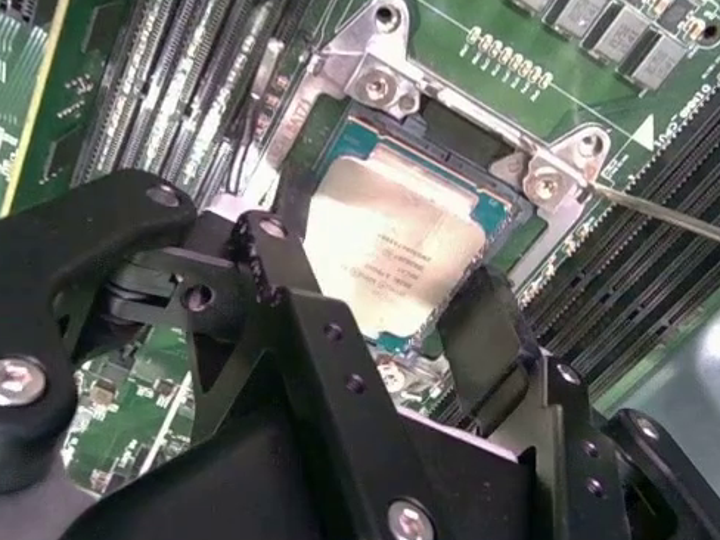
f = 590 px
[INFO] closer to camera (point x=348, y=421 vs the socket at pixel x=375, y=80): Point x=348, y=421
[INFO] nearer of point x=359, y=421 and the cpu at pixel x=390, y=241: Point x=359, y=421
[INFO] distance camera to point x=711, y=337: 17 cm
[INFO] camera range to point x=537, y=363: 12 cm
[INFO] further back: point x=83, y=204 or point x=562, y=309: Point x=562, y=309
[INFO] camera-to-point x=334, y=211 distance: 14 cm
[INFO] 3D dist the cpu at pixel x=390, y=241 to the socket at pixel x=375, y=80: 4 cm
